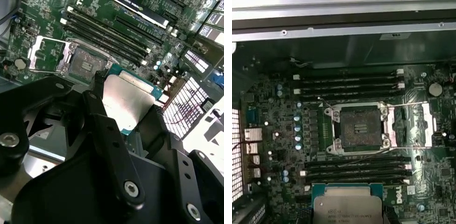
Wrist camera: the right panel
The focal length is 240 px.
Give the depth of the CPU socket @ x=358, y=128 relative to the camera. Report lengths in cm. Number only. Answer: 35.6
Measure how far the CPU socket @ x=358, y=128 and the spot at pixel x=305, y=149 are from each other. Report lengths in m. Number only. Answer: 0.082
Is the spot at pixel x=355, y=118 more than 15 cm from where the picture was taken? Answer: Yes.
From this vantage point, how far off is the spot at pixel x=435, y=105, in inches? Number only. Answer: 14.5
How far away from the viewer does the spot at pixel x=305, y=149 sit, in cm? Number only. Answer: 35.0
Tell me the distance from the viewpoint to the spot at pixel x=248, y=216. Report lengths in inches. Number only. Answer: 10.4
